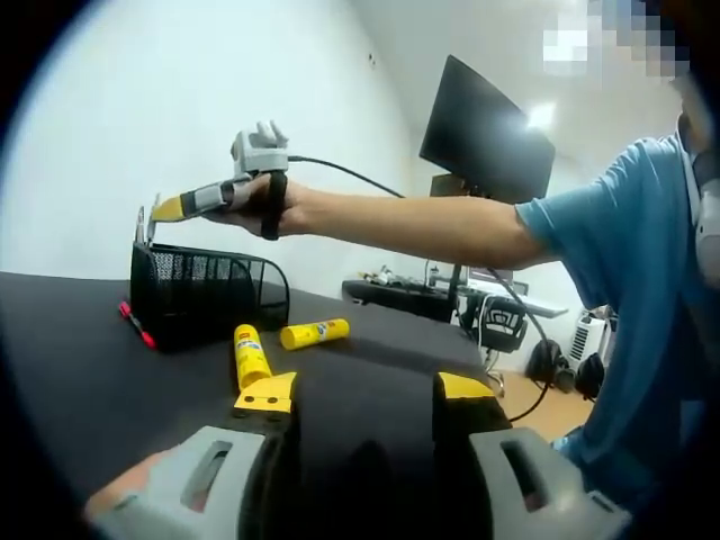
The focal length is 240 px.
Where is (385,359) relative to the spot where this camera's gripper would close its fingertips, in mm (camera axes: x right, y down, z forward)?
(31, 71, 179)

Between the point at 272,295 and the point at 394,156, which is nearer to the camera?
the point at 272,295

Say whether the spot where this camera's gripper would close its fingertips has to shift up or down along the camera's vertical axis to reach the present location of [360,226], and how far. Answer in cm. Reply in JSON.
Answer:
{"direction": "up", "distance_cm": 10.0}

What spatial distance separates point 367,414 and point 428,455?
6.4 centimetres

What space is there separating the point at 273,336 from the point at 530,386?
2431 mm

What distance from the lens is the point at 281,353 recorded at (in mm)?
258

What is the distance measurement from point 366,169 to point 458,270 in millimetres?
891

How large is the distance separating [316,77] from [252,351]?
1.144m

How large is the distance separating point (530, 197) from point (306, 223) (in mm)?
862

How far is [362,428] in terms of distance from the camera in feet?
0.491

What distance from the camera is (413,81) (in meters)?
1.605

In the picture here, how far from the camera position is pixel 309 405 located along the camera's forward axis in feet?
0.551

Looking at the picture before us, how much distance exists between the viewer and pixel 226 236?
639 millimetres

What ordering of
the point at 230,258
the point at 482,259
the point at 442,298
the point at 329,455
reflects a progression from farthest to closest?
the point at 442,298 > the point at 230,258 > the point at 482,259 > the point at 329,455

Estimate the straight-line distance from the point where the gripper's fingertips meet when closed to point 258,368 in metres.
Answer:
0.093

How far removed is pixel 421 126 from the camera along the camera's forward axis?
2322 mm

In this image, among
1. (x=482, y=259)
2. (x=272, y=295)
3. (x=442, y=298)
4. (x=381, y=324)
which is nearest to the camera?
(x=482, y=259)

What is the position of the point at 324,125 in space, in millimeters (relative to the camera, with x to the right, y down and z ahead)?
(-186, -679, 970)

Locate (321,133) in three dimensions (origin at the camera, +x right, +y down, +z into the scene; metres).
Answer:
(-0.198, -0.628, 0.964)

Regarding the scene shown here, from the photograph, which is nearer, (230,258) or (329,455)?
(329,455)

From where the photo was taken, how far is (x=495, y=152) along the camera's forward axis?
605 mm

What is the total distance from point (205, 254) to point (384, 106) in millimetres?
1832

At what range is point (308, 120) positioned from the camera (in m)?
0.865

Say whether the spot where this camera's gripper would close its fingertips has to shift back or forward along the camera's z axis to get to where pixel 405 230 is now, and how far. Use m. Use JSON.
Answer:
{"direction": "forward", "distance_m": 0.139}

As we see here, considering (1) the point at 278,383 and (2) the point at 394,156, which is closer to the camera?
(1) the point at 278,383

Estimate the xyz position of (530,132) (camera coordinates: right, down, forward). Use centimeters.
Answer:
(62.9, -51.8, 62.4)

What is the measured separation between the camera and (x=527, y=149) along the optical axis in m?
0.643
